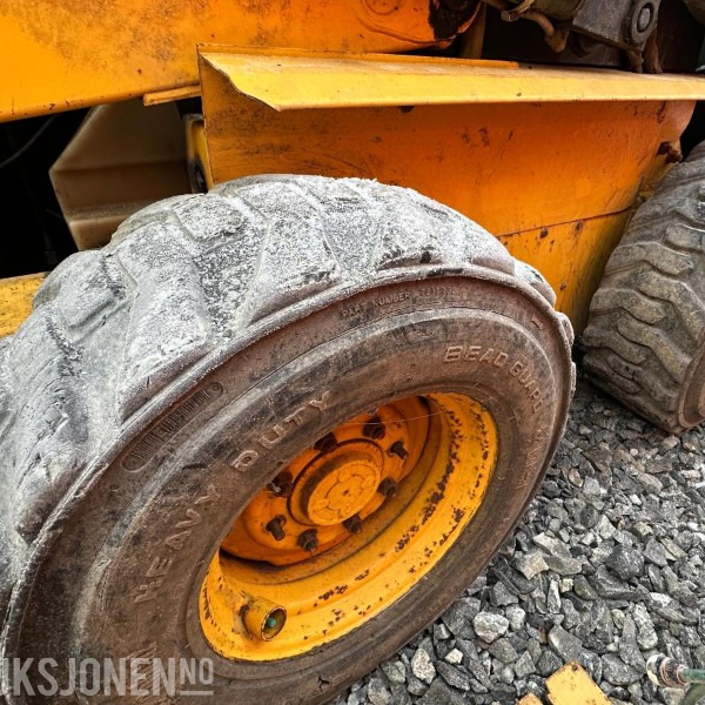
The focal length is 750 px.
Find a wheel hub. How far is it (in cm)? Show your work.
Pixel: (347, 528)
Opposite edges: (210, 643), (485, 410)
Apparent span = sqrt((485 - 210)**2 + (643 - 410)**2) = 360 px
Physical span ~ 42.0 cm
Distance = focal length * physical span / apparent span = 750 * 42.0 / 360 = 87.5 cm
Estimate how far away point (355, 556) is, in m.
0.921
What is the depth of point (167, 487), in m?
0.616
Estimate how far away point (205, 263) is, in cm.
64.5
